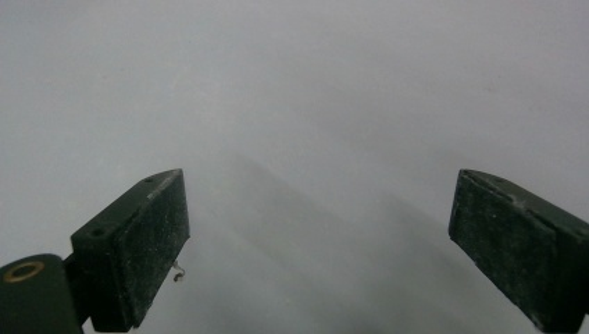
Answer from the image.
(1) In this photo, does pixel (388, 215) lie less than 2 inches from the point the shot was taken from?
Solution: no
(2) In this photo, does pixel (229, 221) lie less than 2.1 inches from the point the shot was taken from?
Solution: no
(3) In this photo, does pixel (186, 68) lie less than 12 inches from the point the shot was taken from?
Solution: yes
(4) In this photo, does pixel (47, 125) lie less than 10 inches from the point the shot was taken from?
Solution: yes
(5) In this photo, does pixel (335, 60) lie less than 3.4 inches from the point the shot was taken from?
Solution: no
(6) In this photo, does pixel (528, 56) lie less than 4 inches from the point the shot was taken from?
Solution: no
